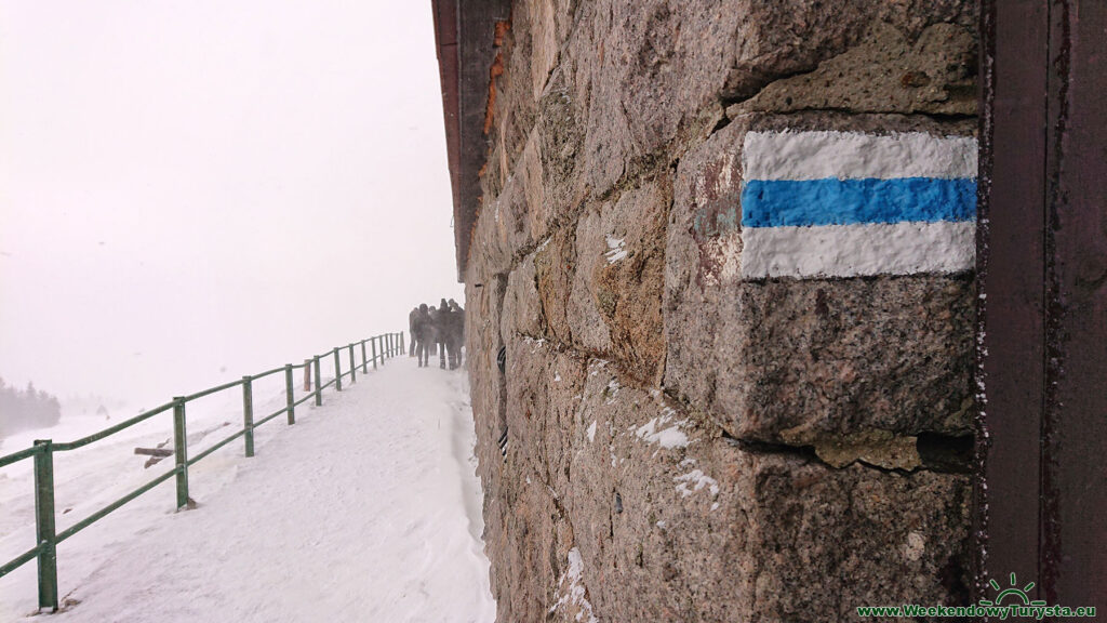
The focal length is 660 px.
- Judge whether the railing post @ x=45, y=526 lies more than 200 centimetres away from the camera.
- yes
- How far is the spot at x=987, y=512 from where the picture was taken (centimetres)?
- ~93.1 centimetres
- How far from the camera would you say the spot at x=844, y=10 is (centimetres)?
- ~94.6 centimetres
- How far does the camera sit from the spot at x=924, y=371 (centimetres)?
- ~94.6 centimetres
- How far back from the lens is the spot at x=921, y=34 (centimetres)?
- ~95.9 centimetres
